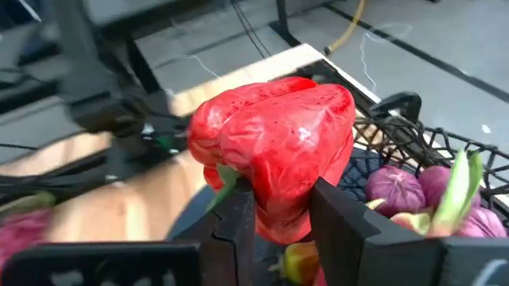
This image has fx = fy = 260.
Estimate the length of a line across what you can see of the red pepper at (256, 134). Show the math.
Real size ≈ 7.1 cm
Endpoints: (204, 104), (338, 182)
Size in the image = √((338 − 204)² + (182 − 104)²) = 155 px
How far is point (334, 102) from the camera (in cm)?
11.3
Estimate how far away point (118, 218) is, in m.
0.377
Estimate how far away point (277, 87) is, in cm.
13.1
